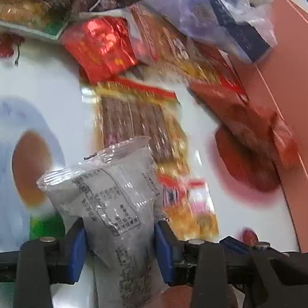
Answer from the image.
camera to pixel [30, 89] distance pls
8 inches from the camera.
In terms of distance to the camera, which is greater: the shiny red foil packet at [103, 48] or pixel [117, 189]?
The shiny red foil packet at [103, 48], I'd say.
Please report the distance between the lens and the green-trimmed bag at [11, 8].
Roughly 8 inches from the viewpoint.
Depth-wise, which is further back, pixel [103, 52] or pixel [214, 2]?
Pixel [214, 2], it's more distant.
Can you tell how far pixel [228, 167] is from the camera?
About 10 inches from the camera.
